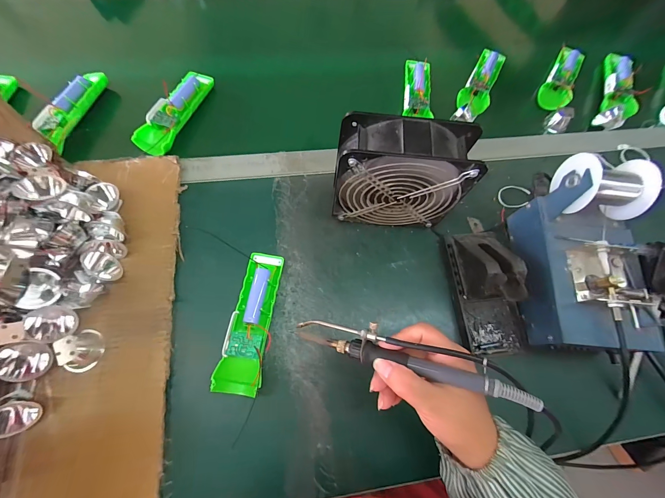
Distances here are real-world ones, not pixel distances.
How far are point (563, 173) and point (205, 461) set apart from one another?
1.688ft

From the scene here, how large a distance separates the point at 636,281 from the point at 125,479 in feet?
1.95

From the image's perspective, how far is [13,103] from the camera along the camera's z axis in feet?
1.55

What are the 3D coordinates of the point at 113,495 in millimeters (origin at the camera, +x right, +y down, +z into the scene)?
(-218, 246, 290)

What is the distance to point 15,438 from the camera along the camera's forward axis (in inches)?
11.62

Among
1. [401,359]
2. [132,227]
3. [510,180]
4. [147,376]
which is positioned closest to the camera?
[401,359]

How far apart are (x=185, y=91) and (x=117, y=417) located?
0.45m

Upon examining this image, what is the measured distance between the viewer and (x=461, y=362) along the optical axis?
0.24 m

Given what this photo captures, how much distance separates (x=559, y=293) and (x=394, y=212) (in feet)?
0.68

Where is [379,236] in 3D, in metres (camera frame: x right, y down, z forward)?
(0.067, -0.018, 0.411)

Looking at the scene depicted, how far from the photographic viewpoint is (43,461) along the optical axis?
0.29 metres

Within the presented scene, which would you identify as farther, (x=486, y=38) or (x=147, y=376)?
(x=486, y=38)

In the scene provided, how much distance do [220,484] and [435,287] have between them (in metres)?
0.33

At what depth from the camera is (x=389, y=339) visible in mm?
251

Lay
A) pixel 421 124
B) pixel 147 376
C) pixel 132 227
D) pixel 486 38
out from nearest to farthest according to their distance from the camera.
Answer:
1. pixel 421 124
2. pixel 147 376
3. pixel 132 227
4. pixel 486 38

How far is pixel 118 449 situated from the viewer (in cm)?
30.1

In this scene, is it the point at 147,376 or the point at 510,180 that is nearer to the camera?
the point at 147,376

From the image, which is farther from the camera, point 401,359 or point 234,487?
point 234,487

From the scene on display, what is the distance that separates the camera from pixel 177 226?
0.39 meters

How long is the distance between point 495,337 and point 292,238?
0.29 meters

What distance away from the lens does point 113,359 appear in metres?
0.33

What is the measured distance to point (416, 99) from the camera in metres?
0.48

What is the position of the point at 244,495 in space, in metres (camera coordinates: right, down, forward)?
(-0.091, 0.255, 0.301)
